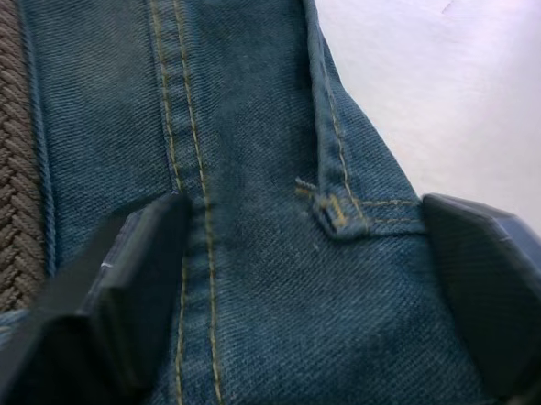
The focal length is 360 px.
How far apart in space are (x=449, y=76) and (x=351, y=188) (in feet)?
0.377

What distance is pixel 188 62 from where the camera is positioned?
113 mm

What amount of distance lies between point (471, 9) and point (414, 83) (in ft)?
0.269

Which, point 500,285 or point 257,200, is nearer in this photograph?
point 500,285

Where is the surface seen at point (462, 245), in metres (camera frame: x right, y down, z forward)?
(0.041, 0.009, 0.076)

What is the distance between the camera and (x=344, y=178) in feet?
0.314

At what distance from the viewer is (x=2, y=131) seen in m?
0.093

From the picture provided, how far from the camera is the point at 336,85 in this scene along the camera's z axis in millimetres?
115

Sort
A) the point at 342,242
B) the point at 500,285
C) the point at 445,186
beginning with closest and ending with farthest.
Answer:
the point at 500,285, the point at 342,242, the point at 445,186

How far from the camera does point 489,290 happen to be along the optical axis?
67 mm

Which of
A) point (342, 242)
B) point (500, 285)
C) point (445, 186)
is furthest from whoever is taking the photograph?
point (445, 186)

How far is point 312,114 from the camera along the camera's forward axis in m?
0.109

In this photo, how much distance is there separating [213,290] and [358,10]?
0.566 feet

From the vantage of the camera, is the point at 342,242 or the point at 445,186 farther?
the point at 445,186

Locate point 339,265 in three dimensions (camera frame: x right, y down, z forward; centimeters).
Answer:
(1.6, 1.5, 8.4)

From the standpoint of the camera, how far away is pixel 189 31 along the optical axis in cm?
11.8

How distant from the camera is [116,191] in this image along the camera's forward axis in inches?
3.78

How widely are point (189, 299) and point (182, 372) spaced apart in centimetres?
1.6

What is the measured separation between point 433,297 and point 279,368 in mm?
38

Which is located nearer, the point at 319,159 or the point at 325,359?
the point at 325,359

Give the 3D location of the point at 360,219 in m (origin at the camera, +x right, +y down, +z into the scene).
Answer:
(0.022, 0.004, 0.090)

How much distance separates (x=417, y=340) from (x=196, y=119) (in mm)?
81

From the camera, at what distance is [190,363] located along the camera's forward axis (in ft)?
0.233
